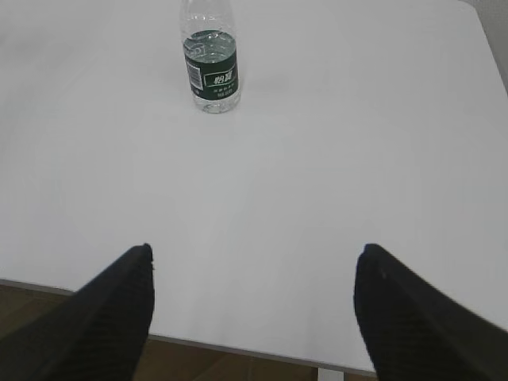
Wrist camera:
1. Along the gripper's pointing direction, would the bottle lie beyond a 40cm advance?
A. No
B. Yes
A
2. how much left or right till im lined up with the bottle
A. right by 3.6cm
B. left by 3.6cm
B
